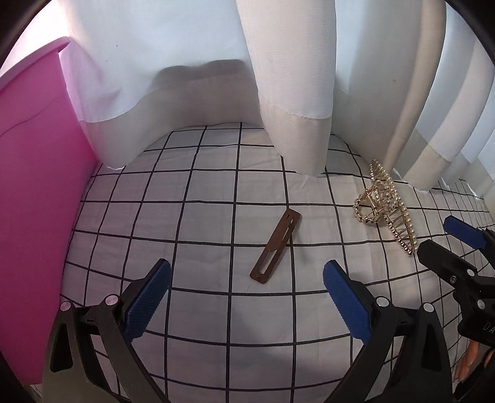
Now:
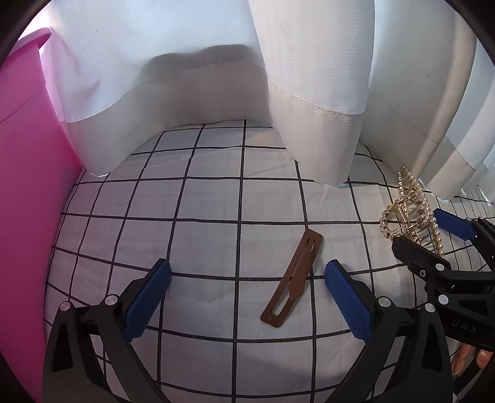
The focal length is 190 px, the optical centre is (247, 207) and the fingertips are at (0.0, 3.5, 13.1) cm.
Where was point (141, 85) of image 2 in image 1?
[154, 92]
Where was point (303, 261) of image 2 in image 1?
[283, 232]
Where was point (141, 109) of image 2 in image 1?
[154, 113]
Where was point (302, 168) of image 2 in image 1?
[286, 162]
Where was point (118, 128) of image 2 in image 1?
[134, 129]
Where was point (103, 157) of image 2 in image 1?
[120, 154]
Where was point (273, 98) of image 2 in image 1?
[262, 106]
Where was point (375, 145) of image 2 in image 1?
[353, 142]
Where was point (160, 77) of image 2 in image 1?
[170, 86]
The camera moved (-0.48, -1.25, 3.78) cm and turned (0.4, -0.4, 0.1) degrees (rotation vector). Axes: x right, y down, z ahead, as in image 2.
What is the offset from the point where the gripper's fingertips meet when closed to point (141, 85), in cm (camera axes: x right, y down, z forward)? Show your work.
Same point in image 1: (154, 92)
Lens distortion: too large to triangulate
Depth by eye ≈ 13.8 cm
Right of the camera ≈ -10.5 cm
Down from the camera ≈ -12.1 cm
Offset = (right, down, depth) − fingertips = (-10.5, -12.1, 13.8) − (0.0, 3.5, 13.1) = (-10.5, -15.6, 0.7) cm
Between the fingers? no
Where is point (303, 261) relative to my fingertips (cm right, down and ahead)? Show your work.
Same point in image 1: (283, 232)
Lens distortion: small
Without the rotation = (283, 232) rotated by (-0.4, 0.4, -0.1) degrees = (284, 233)
Disparity in y = 233 − 261 = -28 px
Pixels from centre = 233 − 207 = 26 px
Depth = (focal length × move down − pixels from centre × move ahead) ÷ disparity = (190 × (-1.25) − 26 × 3.78) ÷ (-28) = (-237.5 − 98.28) ÷ (-28) = -335.78 ÷ (-28) = 12.0 cm
Right of the camera ≈ 3.7 cm
Down from the camera ≈ 3.6 cm
Offset = (right, down, depth) − fingertips = (3.7, 3.6, 12.0) − (0.0, 3.5, 13.1) = (3.7, 0.1, -1.1) cm
Between the fingers? maybe
